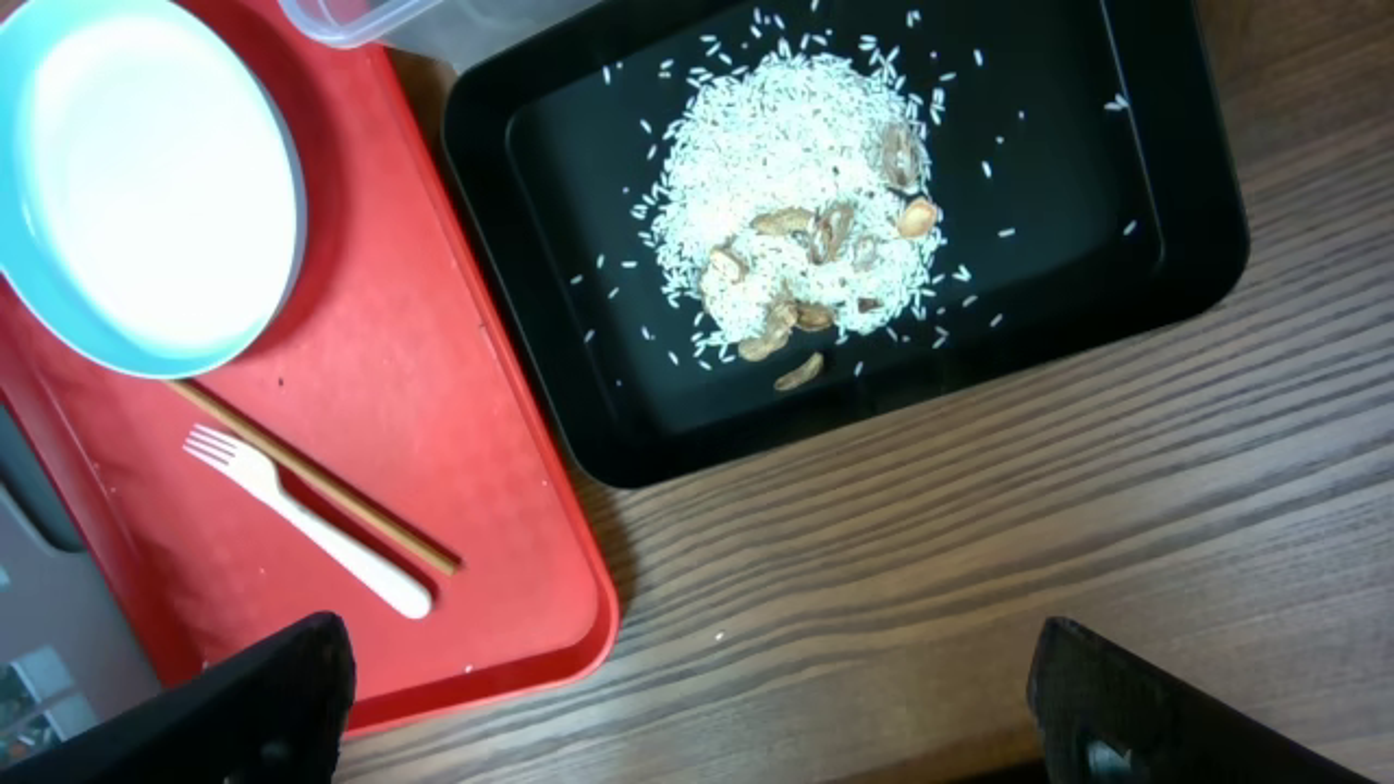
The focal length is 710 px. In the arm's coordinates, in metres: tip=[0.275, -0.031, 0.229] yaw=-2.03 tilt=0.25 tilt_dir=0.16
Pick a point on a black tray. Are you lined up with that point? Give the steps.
Black tray: pixel (1101, 170)
Going straight down, the gripper lands at: (770, 355)
Gap right in the image ≈ 0.130 m
Gap up in the image ≈ 0.081 m
Image right, in the arm's axes = (cos(yaw), sin(yaw)) = (cos(-2.03), sin(-2.03)) = (-0.443, -0.896)
Image up, in the arm's axes = (-sin(yaw), cos(yaw)) = (0.896, -0.443)
Move = gap right × image right + gap up × image up = 0.130 × (-0.443, -0.896) + 0.081 × (0.896, -0.443) = (0.015, -0.152) m
Target = tip + move = (0.275, -0.031) + (0.015, -0.152) = (0.290, -0.183) m
Length of the move = √(0.015² + (-0.152)²) = 0.153 m
Lined up (within 0.02 m)? 0.153 ≥ 0.02, so no
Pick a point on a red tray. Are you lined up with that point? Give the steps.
Red tray: pixel (380, 377)
Going straight down, the gripper lands at: (770, 355)
Gap right in the image ≈ -0.198 m
Gap up in the image ≈ -0.020 m
Image right, in the arm's axes = (cos(yaw), sin(yaw)) = (cos(-2.03), sin(-2.03)) = (-0.443, -0.896)
Image up, in the arm's axes = (-sin(yaw), cos(yaw)) = (0.896, -0.443)
Move = gap right × image right + gap up × image up = -0.198 × (-0.443, -0.896) + (-0.020) × (0.896, -0.443) = (0.070, 0.186) m
Target = tip + move = (0.275, -0.031) + (0.070, 0.186) = (0.345, 0.155) m
Length of the move = √(0.070² + 0.186²) = 0.199 m
Lined up (within 0.02 m)? 0.199 ≥ 0.02, so no
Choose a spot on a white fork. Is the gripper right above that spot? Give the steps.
White fork: pixel (214, 447)
Going straight down, the gripper lands at: (770, 355)
Gap right in the image ≈ -0.301 m
Gap up in the image ≈ -0.063 m
Image right, in the arm's axes = (cos(yaw), sin(yaw)) = (cos(-2.03), sin(-2.03)) = (-0.443, -0.896)
Image up, in the arm's axes = (-sin(yaw), cos(yaw)) = (0.896, -0.443)
Move = gap right × image right + gap up × image up = -0.301 × (-0.443, -0.896) + (-0.063) × (0.896, -0.443) = (0.077, 0.298) m
Target = tip + move = (0.275, -0.031) + (0.077, 0.298) = (0.352, 0.267) m
Length of the move = √(0.077² + 0.298²) = 0.308 m
Lined up (within 0.02 m)? 0.308 ≥ 0.02, so no
